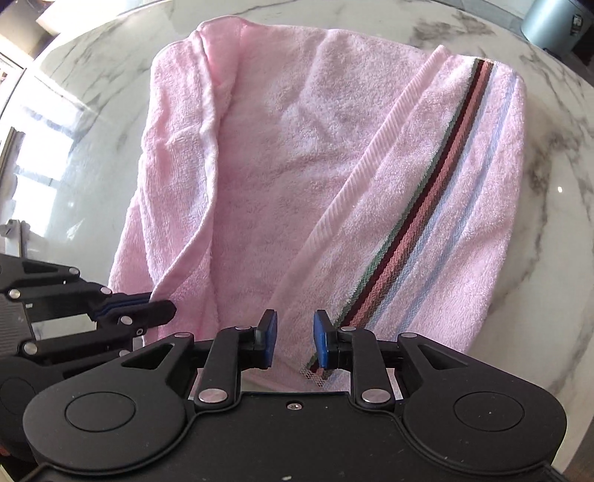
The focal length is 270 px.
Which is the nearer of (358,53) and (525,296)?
(525,296)

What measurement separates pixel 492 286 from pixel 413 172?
0.359ft

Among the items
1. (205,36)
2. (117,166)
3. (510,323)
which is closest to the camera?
(510,323)

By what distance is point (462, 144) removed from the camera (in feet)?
0.626

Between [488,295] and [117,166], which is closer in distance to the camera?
[488,295]

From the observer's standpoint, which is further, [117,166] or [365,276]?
[117,166]

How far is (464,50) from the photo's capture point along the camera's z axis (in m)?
0.199

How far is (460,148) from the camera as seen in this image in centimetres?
19.1

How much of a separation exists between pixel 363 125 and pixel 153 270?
7.71 inches

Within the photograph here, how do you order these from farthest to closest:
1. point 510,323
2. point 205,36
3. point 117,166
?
point 117,166 → point 205,36 → point 510,323

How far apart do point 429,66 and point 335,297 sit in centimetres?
23.1

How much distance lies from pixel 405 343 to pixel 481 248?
14.9 centimetres

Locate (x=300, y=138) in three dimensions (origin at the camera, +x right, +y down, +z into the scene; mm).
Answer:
(3, -86, 206)

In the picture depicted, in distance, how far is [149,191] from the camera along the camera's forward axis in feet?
0.631

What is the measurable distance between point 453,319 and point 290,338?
12.1 cm

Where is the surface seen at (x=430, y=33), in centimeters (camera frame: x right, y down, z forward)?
(14.4, -23.3, 20.6)

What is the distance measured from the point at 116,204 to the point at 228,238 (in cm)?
13.2

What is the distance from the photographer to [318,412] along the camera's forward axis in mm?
52

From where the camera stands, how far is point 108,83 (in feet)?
0.834

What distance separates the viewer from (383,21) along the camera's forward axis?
213 millimetres

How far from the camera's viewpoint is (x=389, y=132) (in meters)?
0.199

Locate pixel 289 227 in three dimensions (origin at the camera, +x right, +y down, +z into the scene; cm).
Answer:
(-0.5, -1.5, 19.9)

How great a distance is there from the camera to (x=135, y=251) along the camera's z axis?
201 millimetres
